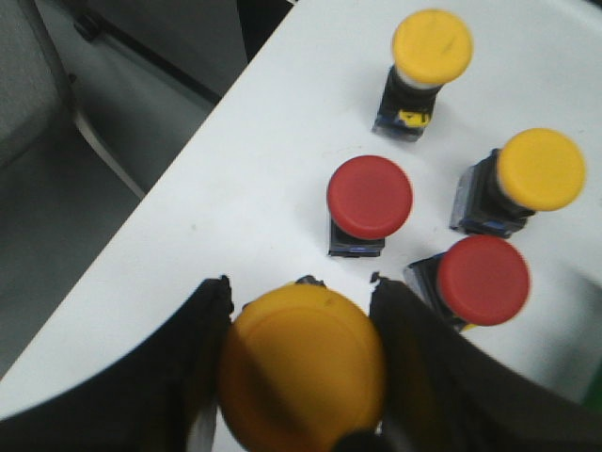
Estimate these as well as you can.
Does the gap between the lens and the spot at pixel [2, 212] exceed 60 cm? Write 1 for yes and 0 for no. 1
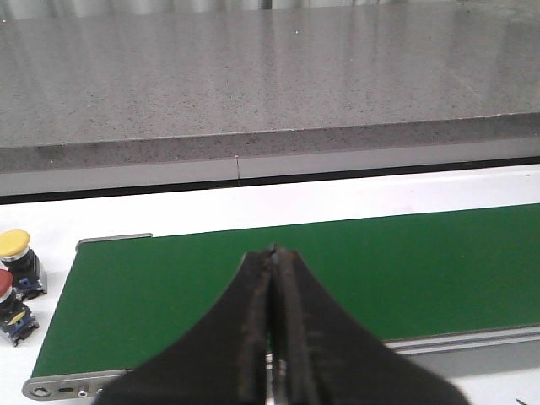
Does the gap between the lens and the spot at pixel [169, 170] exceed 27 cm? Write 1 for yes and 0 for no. 1
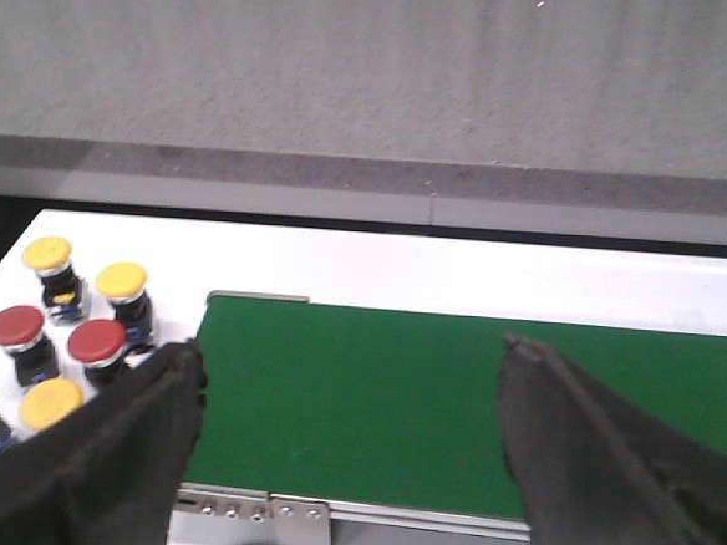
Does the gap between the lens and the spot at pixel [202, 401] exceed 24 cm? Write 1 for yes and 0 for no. 0
